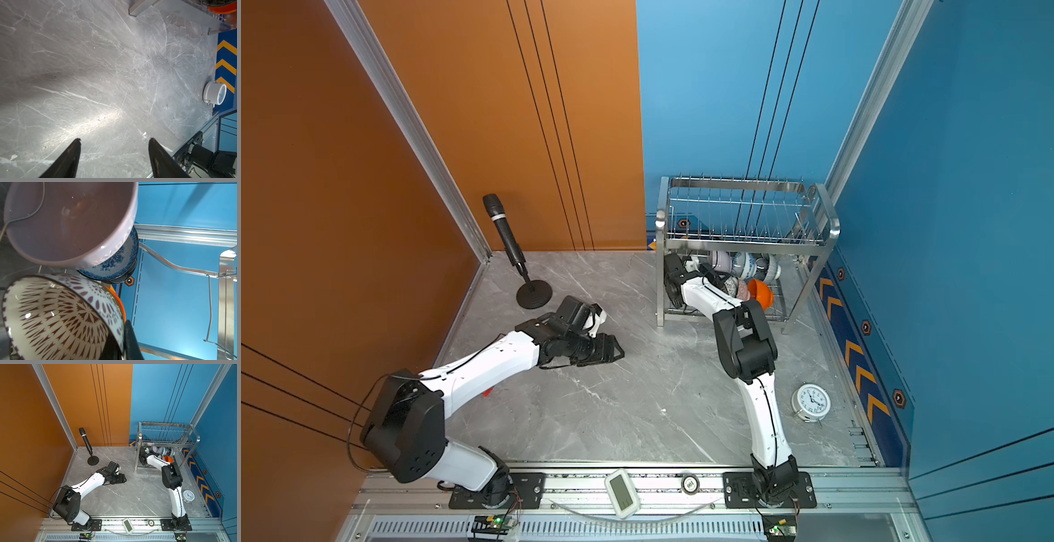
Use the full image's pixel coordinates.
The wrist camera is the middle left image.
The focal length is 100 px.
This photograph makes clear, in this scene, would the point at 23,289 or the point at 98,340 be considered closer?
the point at 23,289

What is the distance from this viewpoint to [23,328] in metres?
0.105

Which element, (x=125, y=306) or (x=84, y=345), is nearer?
(x=84, y=345)

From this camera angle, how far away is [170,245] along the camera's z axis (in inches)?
16.77

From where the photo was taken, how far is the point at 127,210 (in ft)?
0.205

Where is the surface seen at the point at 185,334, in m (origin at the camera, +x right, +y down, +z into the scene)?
(0.265, 0.229, 0.386)

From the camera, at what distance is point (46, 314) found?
11.8cm

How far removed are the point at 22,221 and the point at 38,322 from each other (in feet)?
0.317

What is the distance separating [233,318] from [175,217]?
12.30 inches

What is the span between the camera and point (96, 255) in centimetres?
6.7

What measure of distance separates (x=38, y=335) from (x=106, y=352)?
0.317 ft

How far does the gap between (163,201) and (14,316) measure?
38.5cm

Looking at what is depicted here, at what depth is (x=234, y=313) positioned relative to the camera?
0.694 ft

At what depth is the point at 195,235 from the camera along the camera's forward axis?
1.258ft

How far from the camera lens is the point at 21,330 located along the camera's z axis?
0.104 meters

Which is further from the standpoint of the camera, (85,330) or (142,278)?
(142,278)

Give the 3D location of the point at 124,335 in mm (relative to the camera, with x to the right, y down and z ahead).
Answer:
(4, 44, 74)
